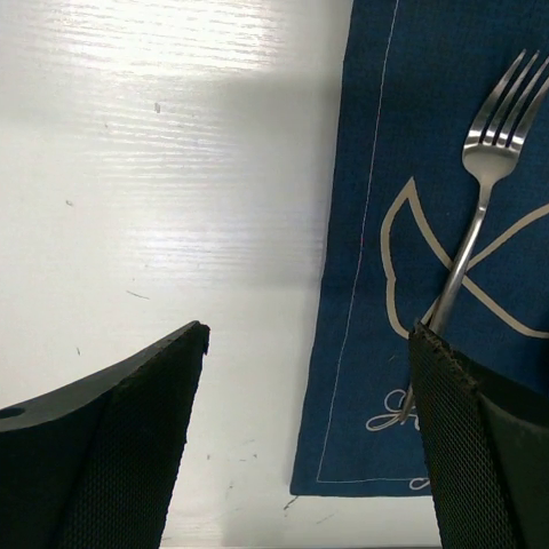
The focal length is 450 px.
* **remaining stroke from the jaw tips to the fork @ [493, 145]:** 9 centimetres
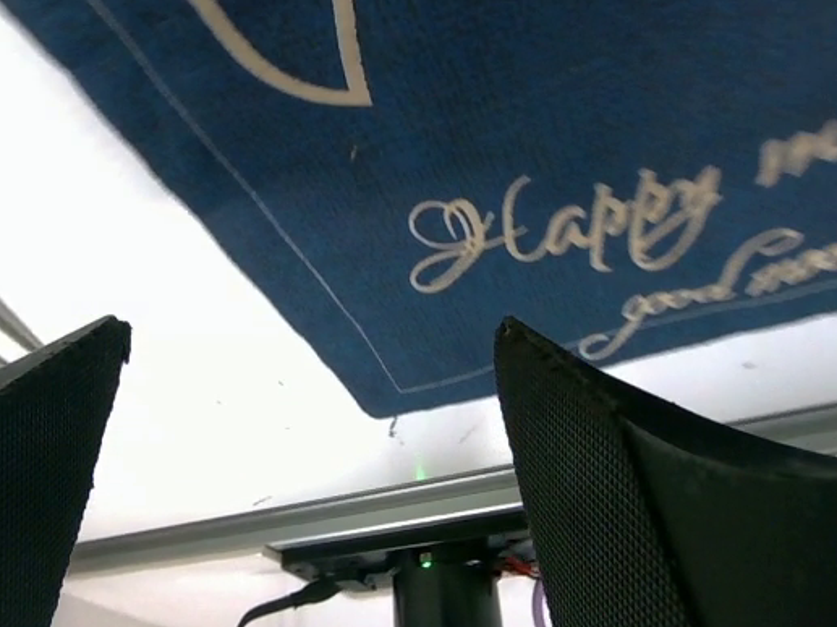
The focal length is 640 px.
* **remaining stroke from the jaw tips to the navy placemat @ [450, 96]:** 4 centimetres
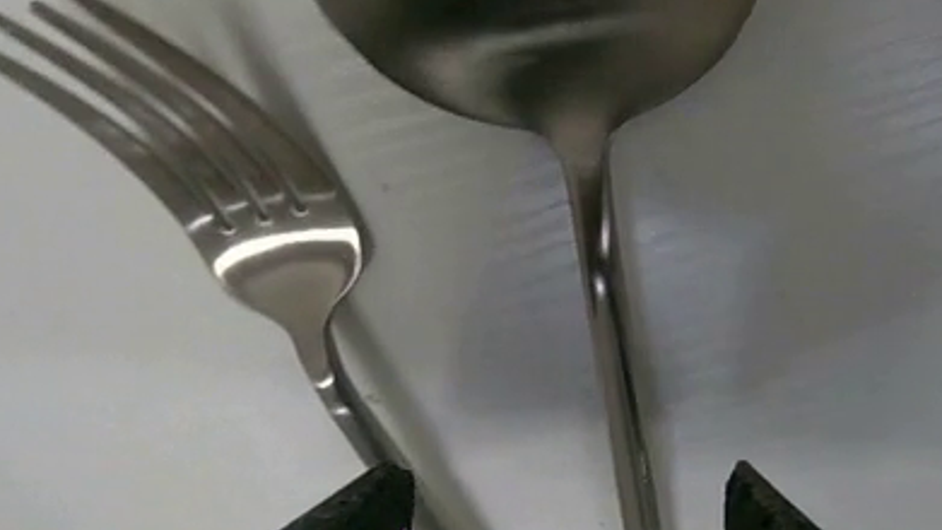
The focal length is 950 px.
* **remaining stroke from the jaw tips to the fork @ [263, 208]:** 2 centimetres
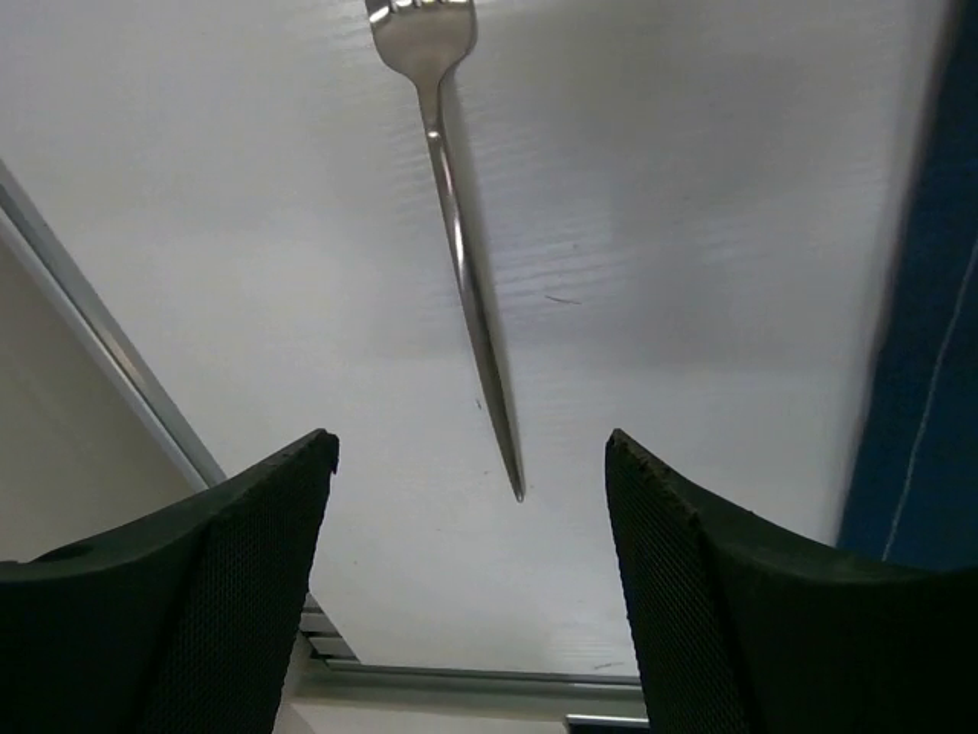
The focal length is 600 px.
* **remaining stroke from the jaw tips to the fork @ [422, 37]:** 8 centimetres
